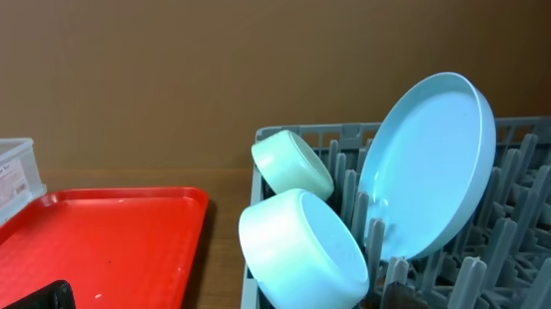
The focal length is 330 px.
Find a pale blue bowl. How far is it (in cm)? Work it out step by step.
Location: (425, 174)
Endpoints: (382, 258), (470, 83)
Apparent size = sqrt((470 - 382)**2 + (258 - 83)**2) = 196 px
Physical size ~ 17.3 cm
Depth = focal length * physical size / apparent size = 330 * 17.3 / 196 = 29.1 cm
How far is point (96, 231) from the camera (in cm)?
46.5
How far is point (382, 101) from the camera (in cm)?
54.7
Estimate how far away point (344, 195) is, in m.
0.390
